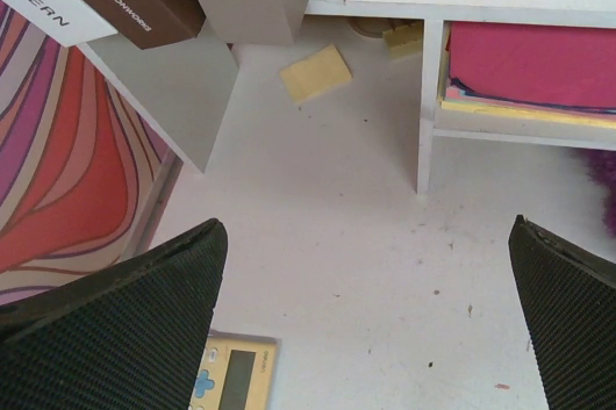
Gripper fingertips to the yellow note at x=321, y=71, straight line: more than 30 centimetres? Yes.
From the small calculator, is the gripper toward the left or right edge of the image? Right.
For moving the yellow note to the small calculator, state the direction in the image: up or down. Down.
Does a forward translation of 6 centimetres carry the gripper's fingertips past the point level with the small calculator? Yes.
